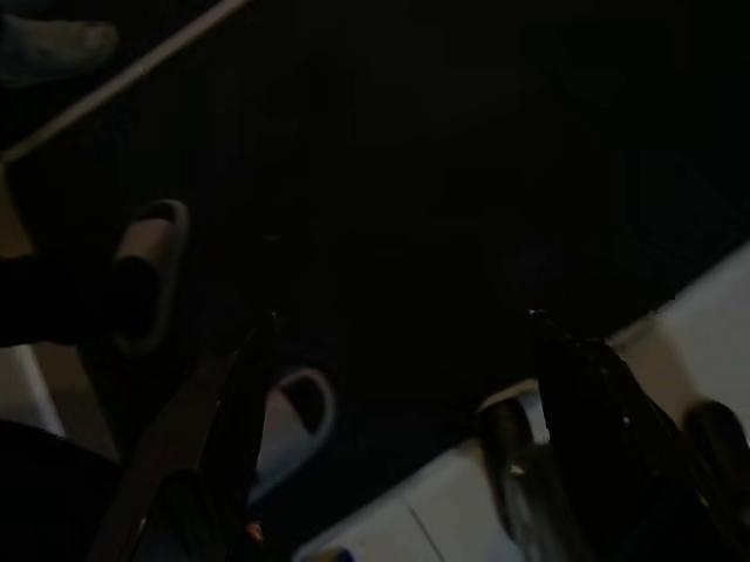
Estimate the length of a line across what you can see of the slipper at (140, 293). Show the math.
True size ≈ 28.3 cm
Opposite edges: (128, 354), (161, 200)
Apparent size = √((161 - 128)² + (354 - 200)²) = 157 px
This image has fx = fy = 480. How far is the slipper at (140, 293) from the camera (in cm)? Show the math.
Distance = focal length · true size / apparent size = 480 · 28.3 / 157 = 86.5 cm
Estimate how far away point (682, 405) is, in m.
0.65
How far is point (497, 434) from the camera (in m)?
0.65
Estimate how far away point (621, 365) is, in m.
0.08
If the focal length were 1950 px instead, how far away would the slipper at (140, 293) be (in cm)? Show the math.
Distance = focal length · true size / apparent size = 1950 · 28.3 / 157 = 351.5 cm
